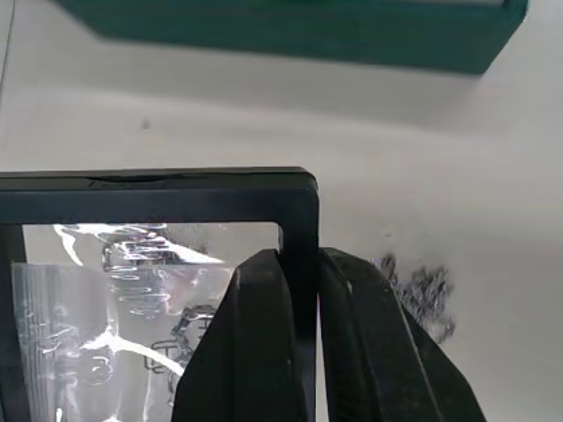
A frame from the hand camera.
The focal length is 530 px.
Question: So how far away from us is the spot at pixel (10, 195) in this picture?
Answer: It's 9.3 centimeters away.

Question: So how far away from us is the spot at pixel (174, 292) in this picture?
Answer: It's 10.6 centimeters away.

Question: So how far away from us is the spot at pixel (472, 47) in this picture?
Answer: It's 18.1 centimeters away.

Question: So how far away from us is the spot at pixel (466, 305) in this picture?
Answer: It's 21.3 centimeters away.

